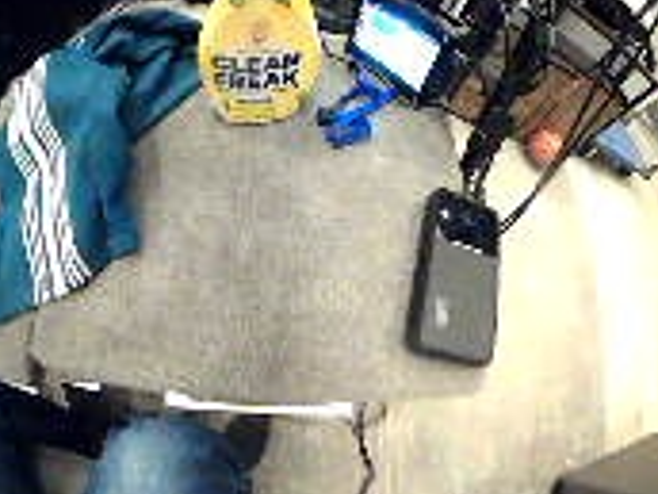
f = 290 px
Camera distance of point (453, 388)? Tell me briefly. Somewhere near 20 cm.
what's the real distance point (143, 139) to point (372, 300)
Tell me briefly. roughly 27 cm
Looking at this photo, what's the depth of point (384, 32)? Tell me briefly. Maybe 28 cm.
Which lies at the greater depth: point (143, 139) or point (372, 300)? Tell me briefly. point (143, 139)
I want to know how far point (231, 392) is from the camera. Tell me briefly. Depth: 18 cm.
